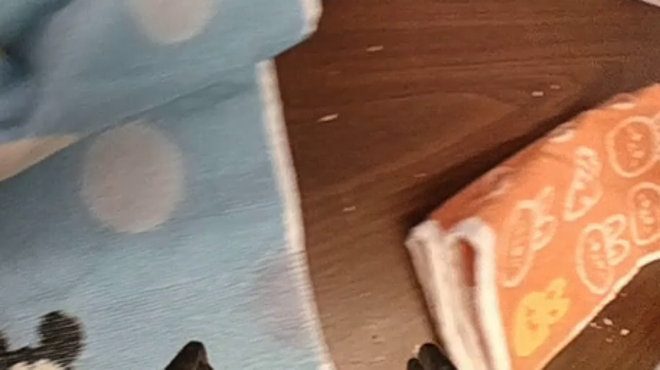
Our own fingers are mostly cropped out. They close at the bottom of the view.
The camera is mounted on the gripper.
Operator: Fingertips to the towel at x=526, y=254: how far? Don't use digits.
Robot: twenty centimetres
